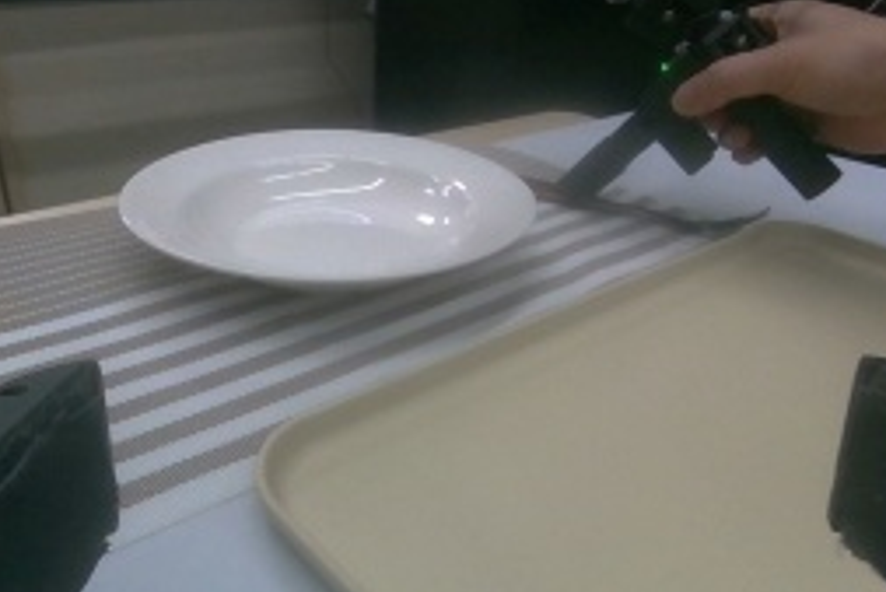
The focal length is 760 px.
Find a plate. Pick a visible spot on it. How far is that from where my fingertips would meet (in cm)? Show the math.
Where the fingertips would meet: pixel (457, 391), depth ≈ 11.4 cm
Plate: pixel (327, 204), depth ≈ 45.3 cm
Forward = object depth − fingertip depth = 45.3 − 11.4 = 33.9 cm
Right of the fingertips ≈ -4.9 cm
Down from the fingertips ≈ -8.8 cm
Total distance = √(forward² + right² + down²) = √(33.9² + (-4.9)² + (-8.8)²) = 35.4 cm
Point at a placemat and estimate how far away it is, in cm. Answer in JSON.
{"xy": [1, 317], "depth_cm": 34.3}
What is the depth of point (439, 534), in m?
0.23
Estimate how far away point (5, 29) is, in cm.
133.6
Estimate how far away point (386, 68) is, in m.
1.59
